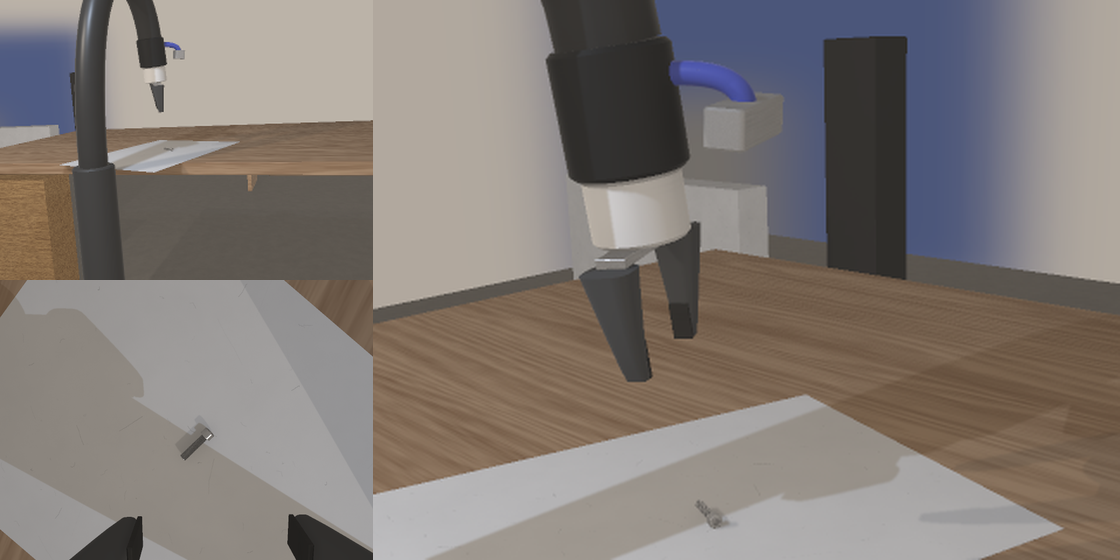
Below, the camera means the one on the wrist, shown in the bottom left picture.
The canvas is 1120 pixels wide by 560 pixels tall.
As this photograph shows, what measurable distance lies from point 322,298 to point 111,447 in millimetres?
197

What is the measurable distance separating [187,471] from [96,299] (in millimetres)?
151

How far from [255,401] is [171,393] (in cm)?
6.5

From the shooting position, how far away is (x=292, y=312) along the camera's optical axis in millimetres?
234

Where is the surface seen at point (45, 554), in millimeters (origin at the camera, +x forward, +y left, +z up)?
(274, 119, -114)

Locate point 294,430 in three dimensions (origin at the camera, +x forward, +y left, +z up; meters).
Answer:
(0.242, -0.083, -0.008)

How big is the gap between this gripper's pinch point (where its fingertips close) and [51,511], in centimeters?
18.6

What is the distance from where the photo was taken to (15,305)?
0.257 metres

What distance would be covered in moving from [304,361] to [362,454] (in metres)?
0.083

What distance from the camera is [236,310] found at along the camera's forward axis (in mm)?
238

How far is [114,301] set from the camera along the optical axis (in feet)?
0.813

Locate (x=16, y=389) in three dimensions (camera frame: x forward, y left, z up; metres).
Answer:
(0.263, 0.138, 0.024)

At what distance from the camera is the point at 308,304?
9.14 inches

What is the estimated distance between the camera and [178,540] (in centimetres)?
26.0

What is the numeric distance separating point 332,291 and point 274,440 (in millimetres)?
117

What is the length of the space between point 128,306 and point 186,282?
0.048 m

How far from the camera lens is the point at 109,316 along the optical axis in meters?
0.249

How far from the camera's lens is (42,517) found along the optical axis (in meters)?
0.271

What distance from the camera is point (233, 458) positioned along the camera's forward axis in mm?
249

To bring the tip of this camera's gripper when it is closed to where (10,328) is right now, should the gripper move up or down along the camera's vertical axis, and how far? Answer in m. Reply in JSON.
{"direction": "up", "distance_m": 0.119}
